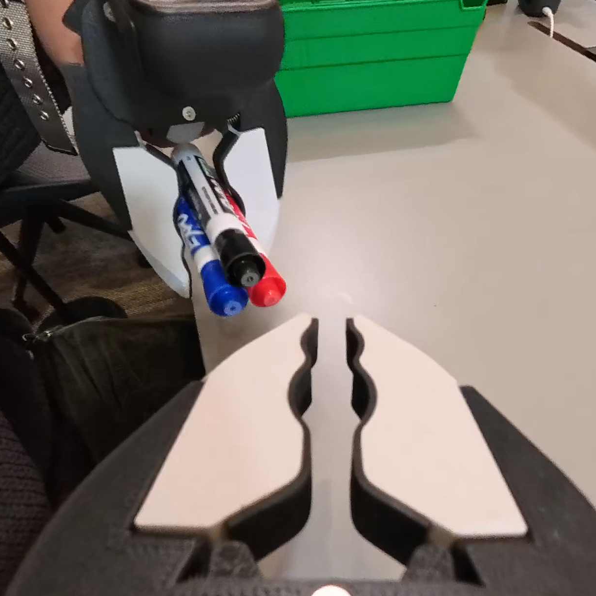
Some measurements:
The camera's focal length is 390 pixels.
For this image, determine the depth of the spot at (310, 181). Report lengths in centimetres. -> It's 40 centimetres away.
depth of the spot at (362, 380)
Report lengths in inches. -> Its depth is about 4 inches.
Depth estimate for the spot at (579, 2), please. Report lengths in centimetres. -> Around 70 centimetres.
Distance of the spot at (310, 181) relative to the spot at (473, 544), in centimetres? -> Estimated: 37 centimetres.
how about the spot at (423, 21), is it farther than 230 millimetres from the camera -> Yes
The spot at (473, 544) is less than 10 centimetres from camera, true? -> Yes
